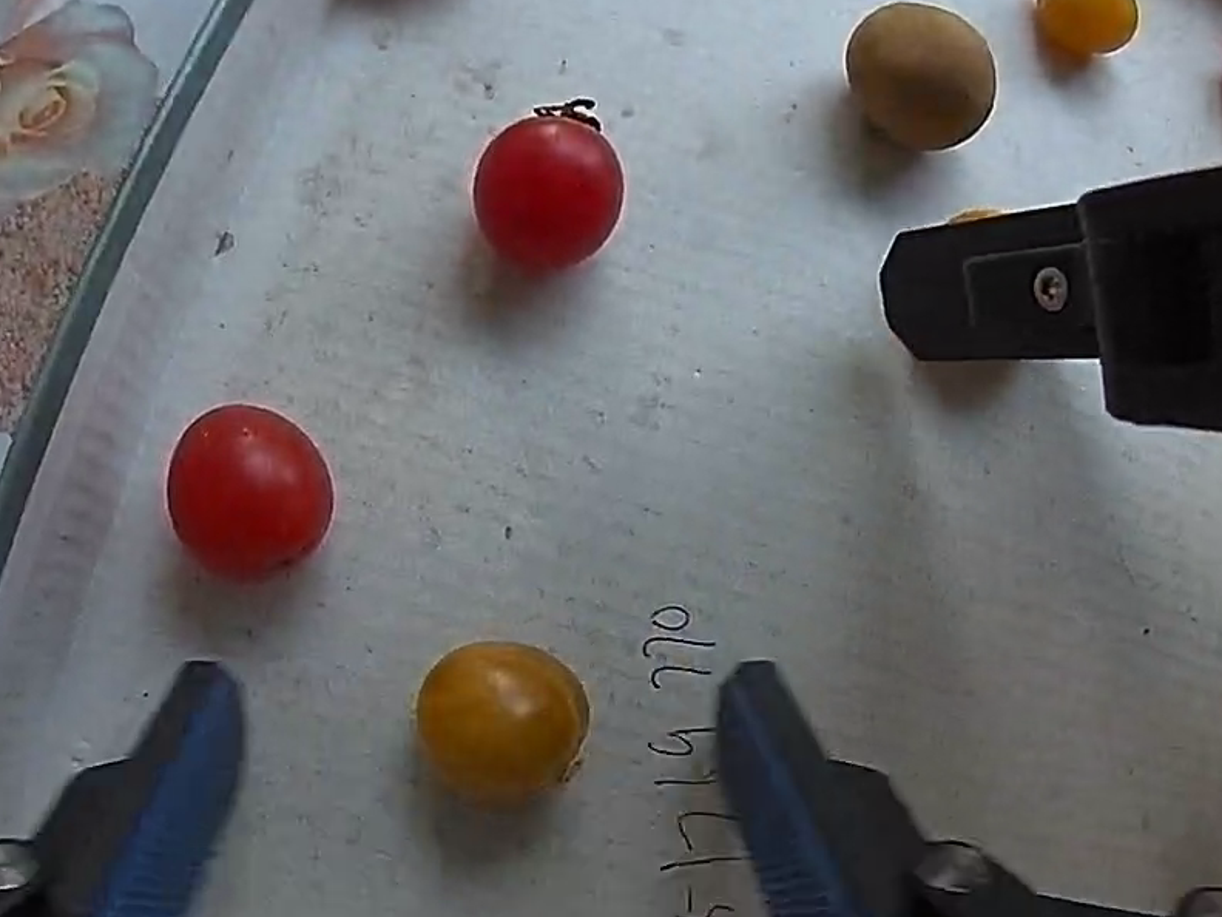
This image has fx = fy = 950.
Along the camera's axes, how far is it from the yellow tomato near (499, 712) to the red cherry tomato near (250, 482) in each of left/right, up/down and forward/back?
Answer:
31 mm left / 27 mm up / 6 mm forward
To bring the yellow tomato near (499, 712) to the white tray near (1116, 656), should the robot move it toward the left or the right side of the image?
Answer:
right
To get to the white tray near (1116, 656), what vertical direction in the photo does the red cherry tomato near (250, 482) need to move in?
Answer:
down
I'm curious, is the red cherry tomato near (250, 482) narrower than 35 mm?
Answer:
yes
